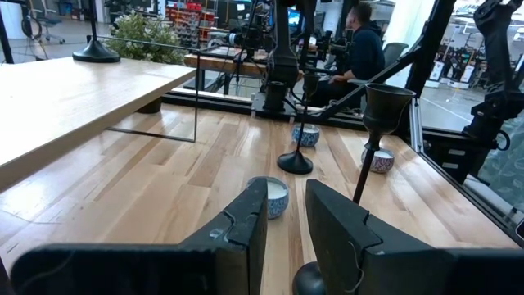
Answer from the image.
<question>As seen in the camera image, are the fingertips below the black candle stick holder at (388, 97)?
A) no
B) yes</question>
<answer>B</answer>
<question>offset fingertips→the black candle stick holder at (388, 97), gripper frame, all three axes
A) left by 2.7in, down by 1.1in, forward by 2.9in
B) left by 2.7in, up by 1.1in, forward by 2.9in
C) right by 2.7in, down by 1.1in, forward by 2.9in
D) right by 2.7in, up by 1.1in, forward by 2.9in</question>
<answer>D</answer>
